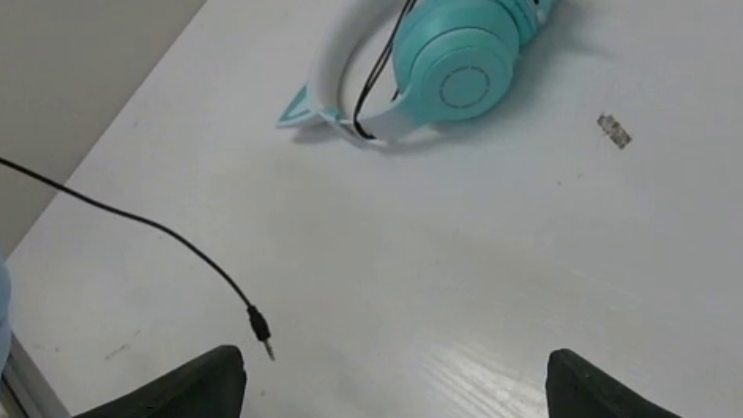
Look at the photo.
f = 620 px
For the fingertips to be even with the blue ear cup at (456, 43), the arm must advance 11.0 inches.
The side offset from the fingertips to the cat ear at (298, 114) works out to 3.6 inches to the left.
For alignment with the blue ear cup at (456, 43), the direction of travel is right.
